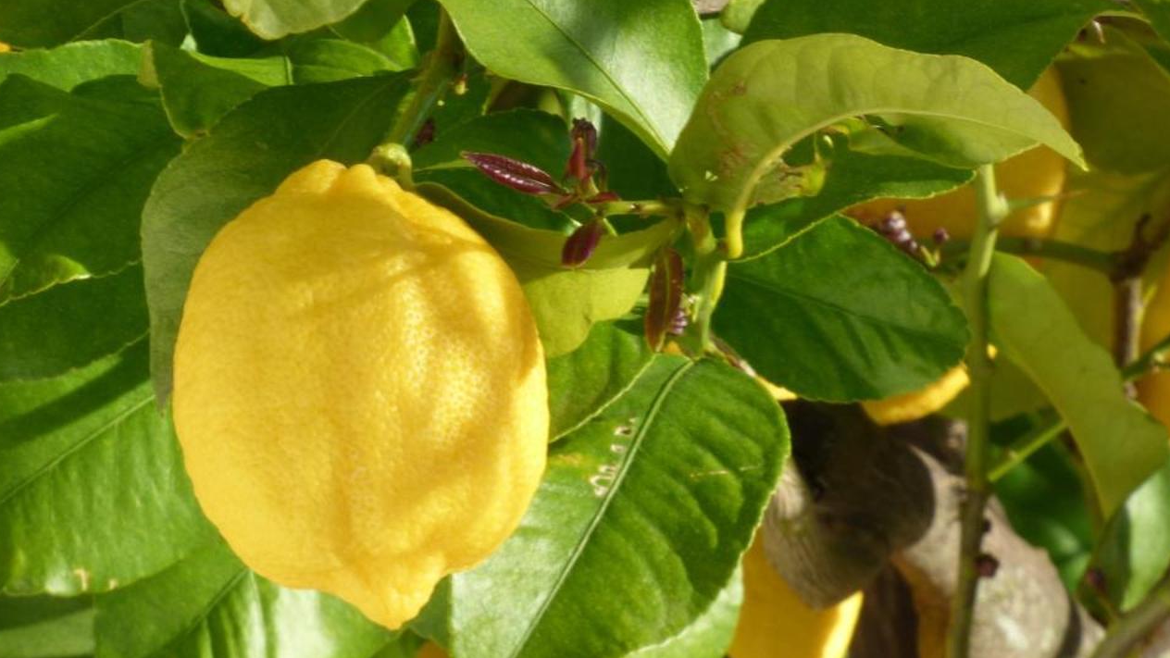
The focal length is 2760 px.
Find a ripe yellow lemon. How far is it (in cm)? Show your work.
Pixel: (358, 391)
Edges: (310, 165), (403, 620)
Size in the image = sqrt((403 - 310)**2 + (620 - 165)**2) = 464 px
True size ~ 8.5 cm
Depth = focal length * true size / size in the image = 2760 * 8.5 / 464 = 50.6 cm
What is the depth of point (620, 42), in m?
0.543
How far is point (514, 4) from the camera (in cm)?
53.4
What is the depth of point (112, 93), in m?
0.575
